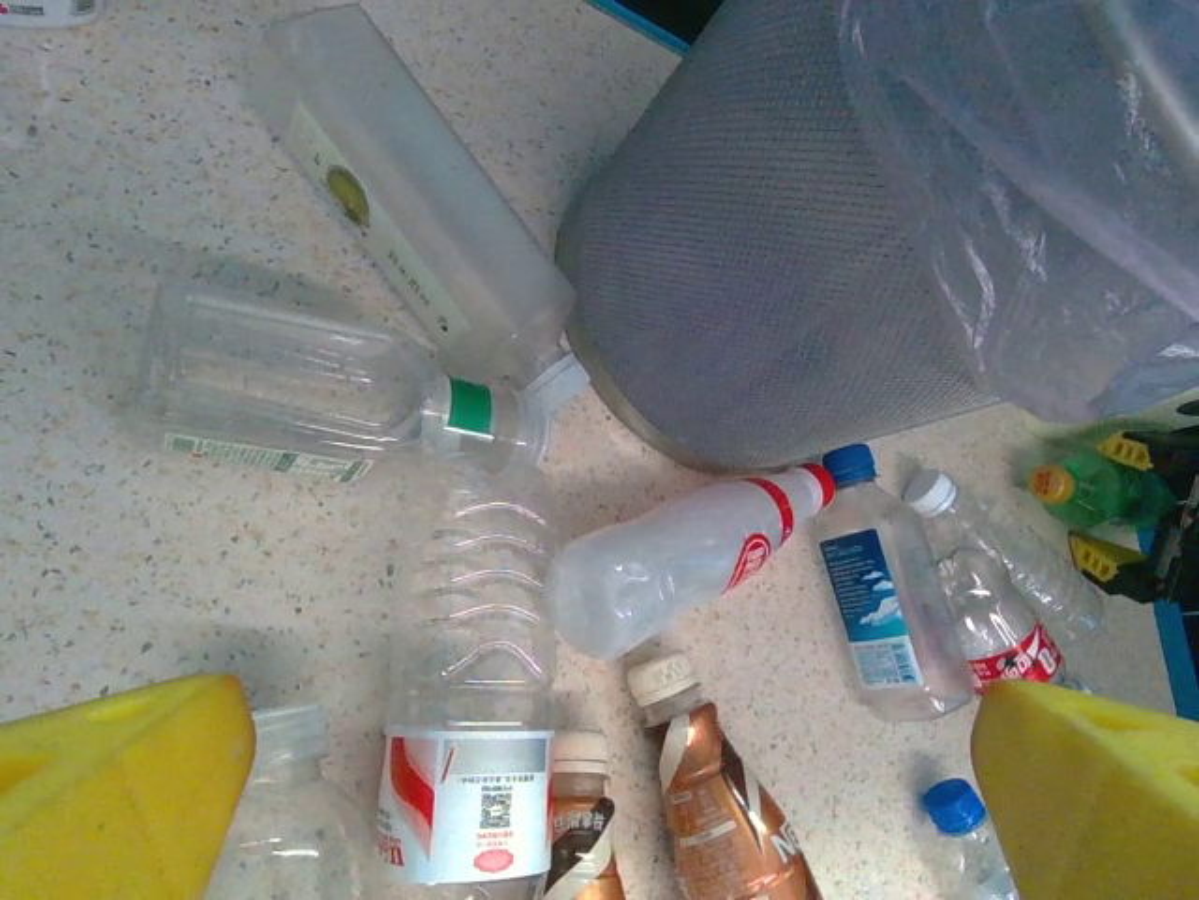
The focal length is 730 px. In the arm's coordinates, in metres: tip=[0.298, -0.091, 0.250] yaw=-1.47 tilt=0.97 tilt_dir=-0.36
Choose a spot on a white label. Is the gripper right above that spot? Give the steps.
White label: pixel (463, 795)
Going straight down, the gripper lands at: (301, 720)
Gap right in the picture ≈ 0.054 m
Gap up in the picture ≈ -0.024 m
Picture right, in the arm's axes = (cos(yaw), sin(yaw)) = (cos(-1.47), sin(-1.47)) = (0.101, -0.995)
Picture up, in the arm's axes = (-sin(yaw), cos(yaw)) = (0.995, 0.101)
Move = gap right · picture right + gap up · picture up = 0.054 · (0.101, -0.995) + (-0.024) · (0.995, 0.101) = (-0.018, -0.056) m
Target = tip + move = (0.298, -0.091) + (-0.018, -0.056) = (0.280, -0.147) m
Distance to move = √((-0.018)² + (-0.056)²) = 0.059 m
Lined up (within 0.02 m)? 0.059 ≥ 0.02, so no
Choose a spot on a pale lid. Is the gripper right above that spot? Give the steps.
Pale lid: pixel (667, 675)
Going straight down, the gripper lands at: (301, 720)
Gap right in the picture ≈ 0.164 m
Gap up in the picture ≈ 0.023 m
Picture right, in the arm's axes = (cos(yaw), sin(yaw)) = (cos(-1.47), sin(-1.47)) = (0.101, -0.995)
Picture up, in the arm's axes = (-sin(yaw), cos(yaw)) = (0.995, 0.101)
Move = gap right · picture right + gap up · picture up = 0.164 · (0.101, -0.995) + 0.023 · (0.995, 0.101) = (0.039, -0.161) m
Target = tip + move = (0.298, -0.091) + (0.039, -0.161) = (0.337, -0.252) m
Distance to move = √(0.039² + (-0.161)²) = 0.166 m
Lined up (within 0.02 m)? 0.166 ≥ 0.02, so no
